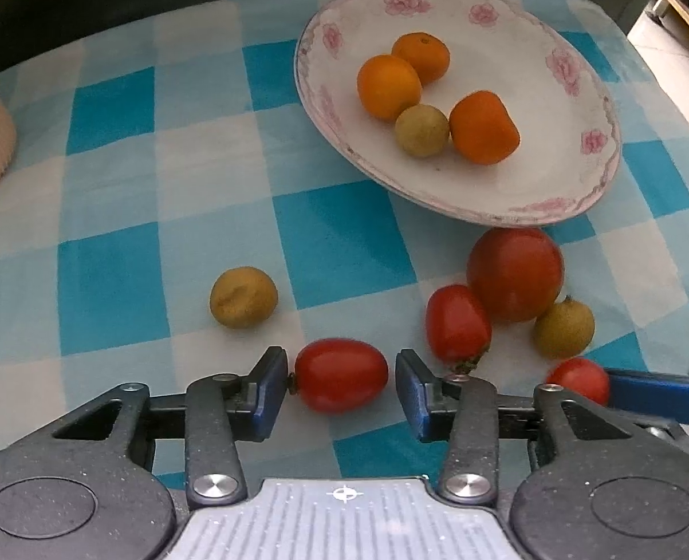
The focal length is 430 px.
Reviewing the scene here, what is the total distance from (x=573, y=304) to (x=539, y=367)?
0.109ft

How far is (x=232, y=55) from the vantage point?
232 mm

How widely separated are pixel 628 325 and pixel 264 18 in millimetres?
291

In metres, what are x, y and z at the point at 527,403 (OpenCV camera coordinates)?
(0.046, 0.032, 0.098)

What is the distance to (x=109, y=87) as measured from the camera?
217mm

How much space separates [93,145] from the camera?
20.1 centimetres

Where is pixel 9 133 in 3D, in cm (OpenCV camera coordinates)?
(-19.7, -8.4, 18.3)

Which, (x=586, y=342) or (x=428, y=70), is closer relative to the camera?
(x=586, y=342)

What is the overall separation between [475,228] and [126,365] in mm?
175

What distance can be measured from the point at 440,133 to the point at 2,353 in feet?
0.78

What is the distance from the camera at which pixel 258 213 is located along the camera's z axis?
0.20 m

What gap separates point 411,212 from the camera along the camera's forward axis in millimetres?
205

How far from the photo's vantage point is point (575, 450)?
0.06 meters

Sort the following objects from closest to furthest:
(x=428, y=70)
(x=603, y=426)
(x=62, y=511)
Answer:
(x=62, y=511) → (x=603, y=426) → (x=428, y=70)

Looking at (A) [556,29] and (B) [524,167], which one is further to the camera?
(A) [556,29]

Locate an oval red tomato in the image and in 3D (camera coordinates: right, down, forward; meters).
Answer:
(341, 375), at (-0.001, 0.033, 0.144)

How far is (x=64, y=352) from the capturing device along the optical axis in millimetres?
162

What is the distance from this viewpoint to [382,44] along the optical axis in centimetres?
22.8
